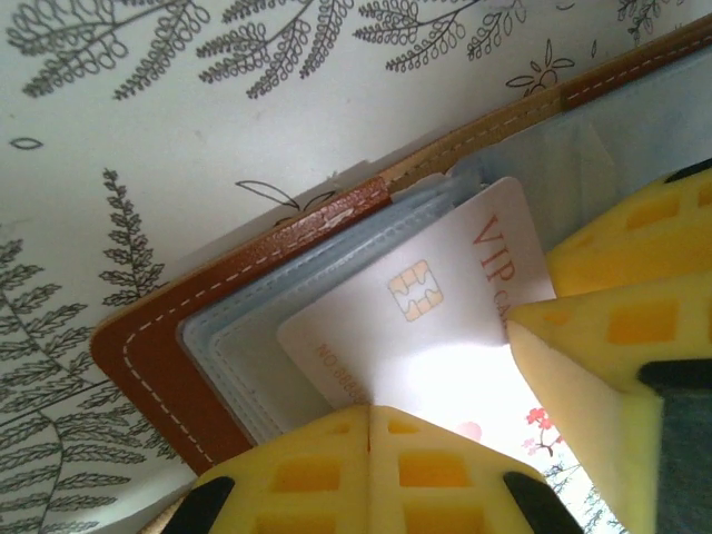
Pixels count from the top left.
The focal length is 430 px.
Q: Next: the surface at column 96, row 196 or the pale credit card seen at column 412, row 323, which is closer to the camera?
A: surface at column 96, row 196
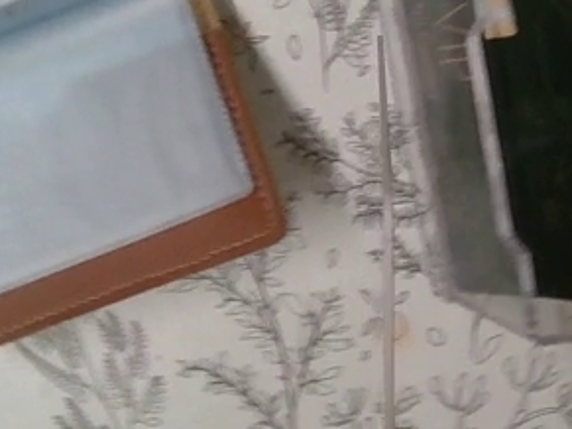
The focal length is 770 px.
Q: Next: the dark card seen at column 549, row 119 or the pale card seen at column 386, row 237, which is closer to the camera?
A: dark card
